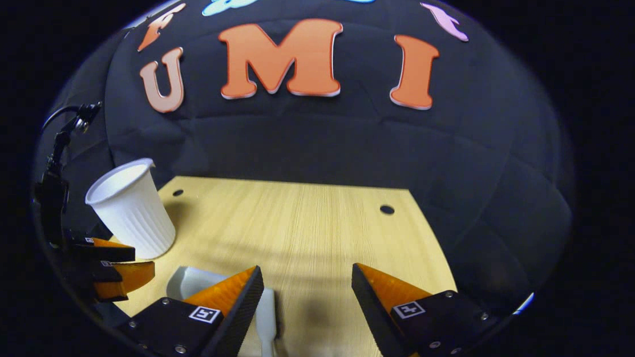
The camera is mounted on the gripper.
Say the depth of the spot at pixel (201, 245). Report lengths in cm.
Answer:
Depth: 40.8 cm.
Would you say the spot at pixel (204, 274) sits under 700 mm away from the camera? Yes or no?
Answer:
yes
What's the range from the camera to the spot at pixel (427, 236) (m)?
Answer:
0.473 m, roughly.
